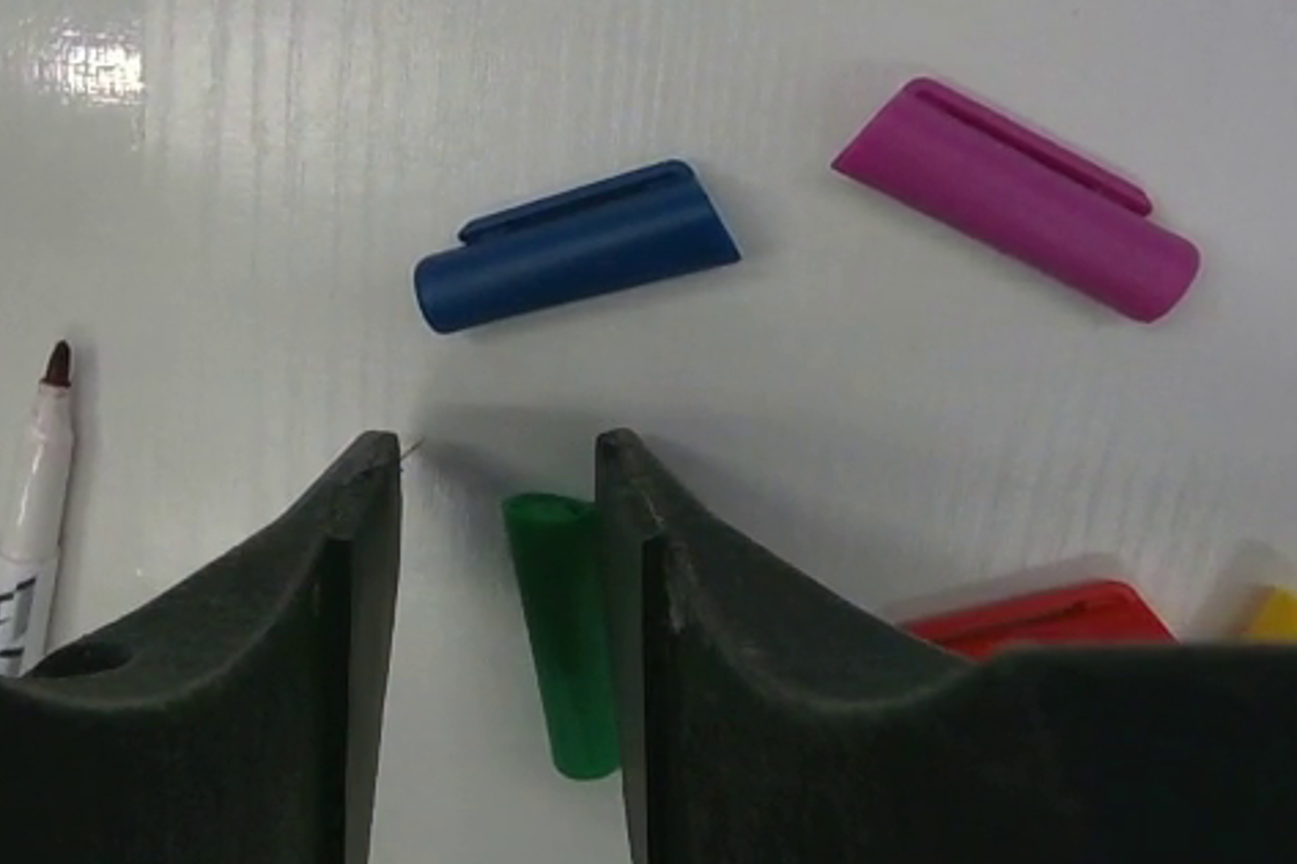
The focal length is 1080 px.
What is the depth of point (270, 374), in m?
0.159
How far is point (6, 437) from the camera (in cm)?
17.2
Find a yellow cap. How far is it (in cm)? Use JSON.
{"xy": [1284, 615], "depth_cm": 13.0}
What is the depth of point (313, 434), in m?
0.159
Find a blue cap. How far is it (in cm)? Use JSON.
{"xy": [637, 229], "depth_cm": 13.5}
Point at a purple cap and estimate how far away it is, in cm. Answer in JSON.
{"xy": [955, 160], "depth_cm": 12.4}
